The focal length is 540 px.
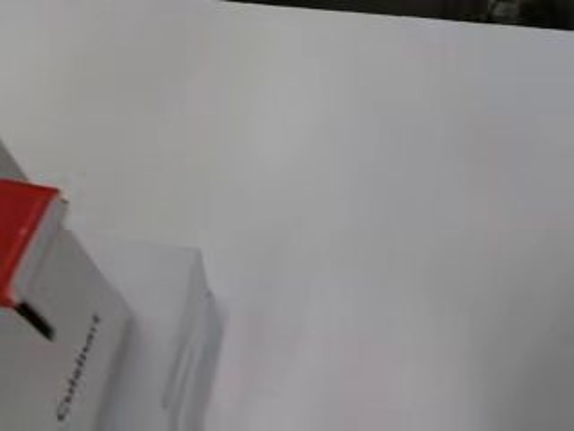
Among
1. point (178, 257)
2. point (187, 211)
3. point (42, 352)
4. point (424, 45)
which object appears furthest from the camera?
point (424, 45)

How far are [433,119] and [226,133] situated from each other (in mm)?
158

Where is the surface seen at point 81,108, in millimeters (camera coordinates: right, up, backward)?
(-166, 86, -439)

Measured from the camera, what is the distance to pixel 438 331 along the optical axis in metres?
0.321

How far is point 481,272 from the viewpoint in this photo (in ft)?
1.120

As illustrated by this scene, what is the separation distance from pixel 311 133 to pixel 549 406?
0.781 feet

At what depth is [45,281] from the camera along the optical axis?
0.192m

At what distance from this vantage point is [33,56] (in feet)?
1.568

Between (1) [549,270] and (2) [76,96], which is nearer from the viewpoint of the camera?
(1) [549,270]

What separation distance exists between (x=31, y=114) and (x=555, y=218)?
1.303 ft

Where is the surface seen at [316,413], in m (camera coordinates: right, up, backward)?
(0.015, -0.108, -0.297)

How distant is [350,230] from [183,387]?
146 mm

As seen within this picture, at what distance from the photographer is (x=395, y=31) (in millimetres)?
476

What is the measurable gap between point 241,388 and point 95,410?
0.292 ft

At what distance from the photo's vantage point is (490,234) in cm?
35.7

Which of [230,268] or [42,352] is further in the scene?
[230,268]

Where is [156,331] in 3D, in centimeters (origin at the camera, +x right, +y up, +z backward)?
(-6.6, -5.7, -27.1)

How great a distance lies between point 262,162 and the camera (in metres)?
0.400

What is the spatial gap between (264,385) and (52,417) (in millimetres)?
129

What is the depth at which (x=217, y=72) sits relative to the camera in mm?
457

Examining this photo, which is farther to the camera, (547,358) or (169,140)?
(169,140)

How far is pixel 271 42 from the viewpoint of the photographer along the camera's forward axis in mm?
476

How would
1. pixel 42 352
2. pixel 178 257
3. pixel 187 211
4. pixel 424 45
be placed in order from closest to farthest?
pixel 42 352 → pixel 178 257 → pixel 187 211 → pixel 424 45
